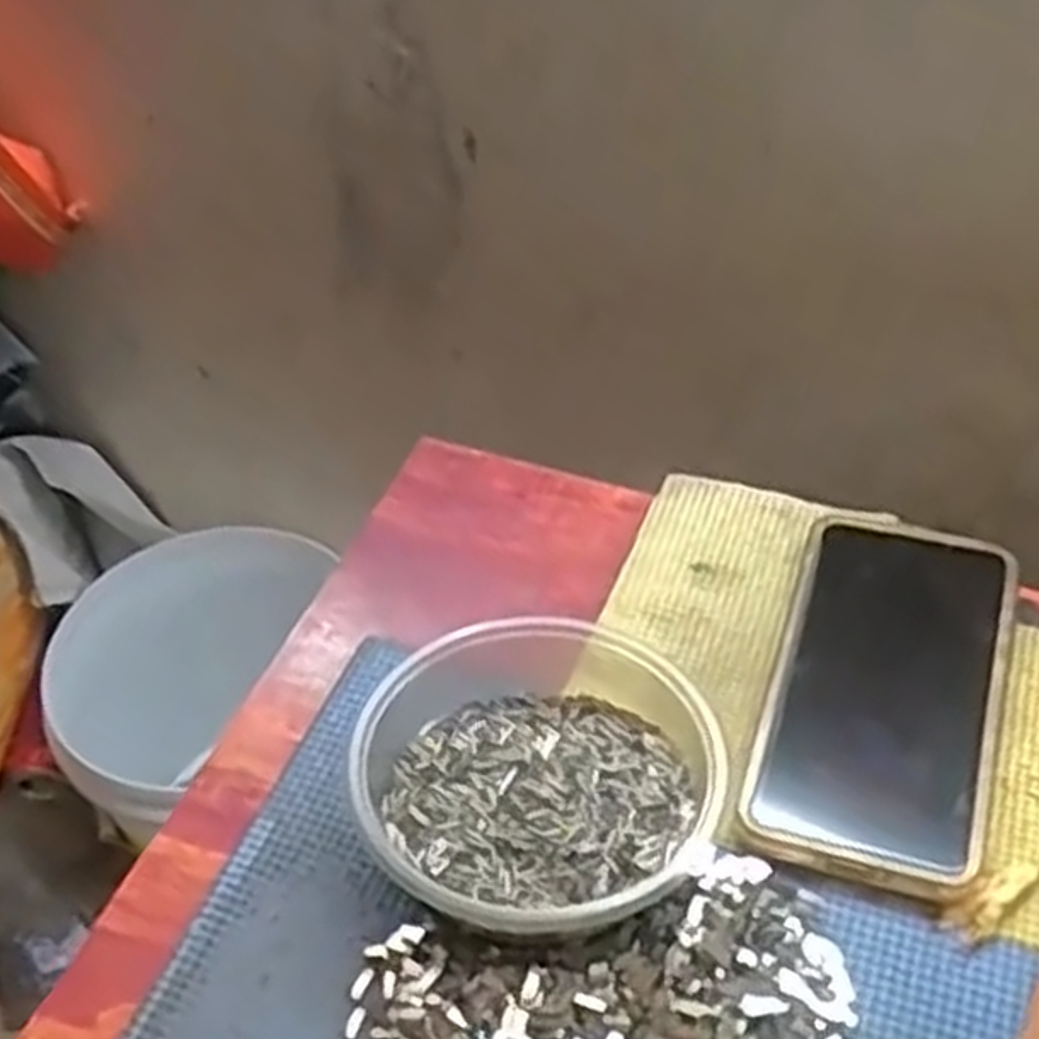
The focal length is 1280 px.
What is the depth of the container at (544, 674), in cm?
41.2
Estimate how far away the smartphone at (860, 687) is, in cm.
44.6
